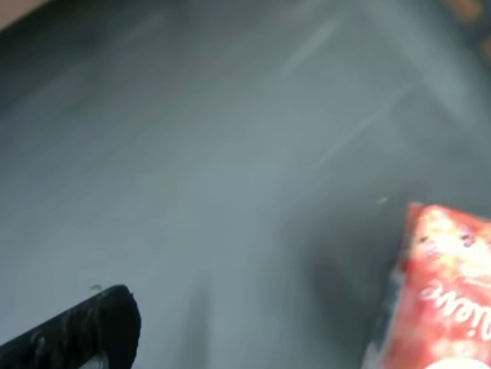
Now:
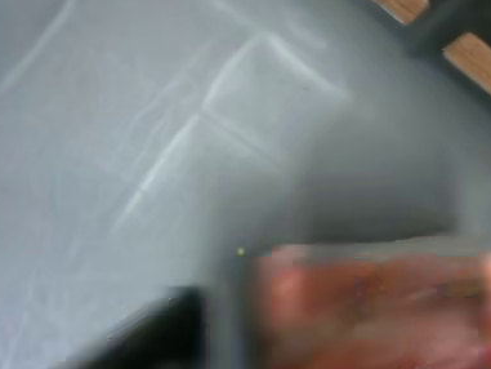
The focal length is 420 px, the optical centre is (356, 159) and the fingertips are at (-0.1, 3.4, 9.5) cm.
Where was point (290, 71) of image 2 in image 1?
[441, 103]
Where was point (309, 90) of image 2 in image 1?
[449, 118]
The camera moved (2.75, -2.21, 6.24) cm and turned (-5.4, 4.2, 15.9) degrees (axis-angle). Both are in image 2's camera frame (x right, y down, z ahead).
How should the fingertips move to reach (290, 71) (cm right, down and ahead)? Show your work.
Same point in image 1: (441, 103)
Lens distortion: small
Corrected for the turn = (441, 103) rotated by (5.4, -4.2, -15.9) degrees = (387, 46)
Parallax in x = 387 - 290 = 97 px
Pixels from centre = 387 - 356 = 31 px
Depth = (focal length · move right - pixels from centre · move ahead) / parallax = (420 · 2.75 - 31 · 6.24) / 97 = (1155 - 193.44) / 97 = 961.56 / 97 = 9.9 cm
Right of the camera = (x - centre x) · depth / focal length = (290 - 356) · 9.9 / 420 = -1.6 cm
Down from the camera = (y - centre y) · depth / focal length = (71 - 159) · 9.9 / 420 = -2.1 cm
From the fingertips = (right, down, depth) - fingertips = (-1.6, -2.1, 9.9) - (-0.1, 3.4, 9.5) = (-1.5, -5.5, 0.4) cm
Between the fingers? no
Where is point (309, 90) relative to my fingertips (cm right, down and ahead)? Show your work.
Same point in image 1: (449, 118)
Lens distortion: small
Corrected for the turn = (449, 118) rotated by (5.4, -4.2, -15.9) degrees = (399, 59)
Parallax in x = 399 - 309 = 90 px
Pixels from centre = 399 - 356 = 43 px
Depth = (focal length · move right - pixels from centre · move ahead) / parallax = (420 · 2.75 - 43 · 6.24) / 90 = (1155 - 268.32) / 90 = 886.68 / 90 = 9.9 cm
Right of the camera = (x - centre x) · depth / focal length = (309 - 356) · 9.9 / 420 = -1.1 cm
Down from the camera = (y - centre y) · depth / focal length = (90 - 159) · 9.9 / 420 = -1.6 cm
From the fingertips = (right, down, depth) - fingertips = (-1.1, -1.6, 9.9) - (-0.1, 3.4, 9.5) = (-1.0, -5.0, 0.4) cm
Between the fingers? no
